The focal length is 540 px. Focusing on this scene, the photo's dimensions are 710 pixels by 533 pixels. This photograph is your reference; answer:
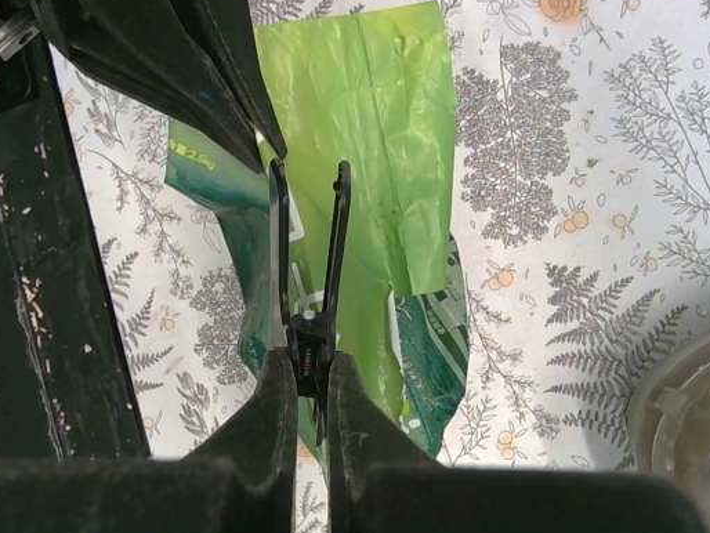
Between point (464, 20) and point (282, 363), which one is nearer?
point (282, 363)

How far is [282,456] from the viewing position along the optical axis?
0.078m

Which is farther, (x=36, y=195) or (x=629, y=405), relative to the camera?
(x=36, y=195)

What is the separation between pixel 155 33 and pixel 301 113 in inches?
3.38

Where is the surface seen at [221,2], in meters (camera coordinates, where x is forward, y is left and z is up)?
(0.156, 0.038, 0.076)

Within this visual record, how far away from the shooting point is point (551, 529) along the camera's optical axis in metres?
0.031

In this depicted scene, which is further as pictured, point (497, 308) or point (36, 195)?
point (36, 195)

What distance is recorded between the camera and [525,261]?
361 mm

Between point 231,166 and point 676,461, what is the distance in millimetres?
258

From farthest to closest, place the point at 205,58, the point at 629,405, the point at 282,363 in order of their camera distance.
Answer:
the point at 629,405, the point at 205,58, the point at 282,363

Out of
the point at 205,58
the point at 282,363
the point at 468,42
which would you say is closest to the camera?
the point at 282,363

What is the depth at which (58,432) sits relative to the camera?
38.3 cm

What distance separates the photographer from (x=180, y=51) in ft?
0.506

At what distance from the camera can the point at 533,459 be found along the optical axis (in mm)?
357

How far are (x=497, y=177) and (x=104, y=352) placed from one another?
0.993 ft

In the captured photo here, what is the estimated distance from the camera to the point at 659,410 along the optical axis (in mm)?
283

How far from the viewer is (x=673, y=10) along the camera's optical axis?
1.177 feet

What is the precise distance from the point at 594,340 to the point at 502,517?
35.7 centimetres

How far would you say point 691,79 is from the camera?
14.04 inches

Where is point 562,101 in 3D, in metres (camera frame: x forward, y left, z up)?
(0.362, -0.133, 0.106)

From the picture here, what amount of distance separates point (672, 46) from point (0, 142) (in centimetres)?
46.8

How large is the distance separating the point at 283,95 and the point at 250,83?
4.3cm

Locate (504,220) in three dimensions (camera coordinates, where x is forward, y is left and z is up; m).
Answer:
(0.363, -0.097, 0.030)
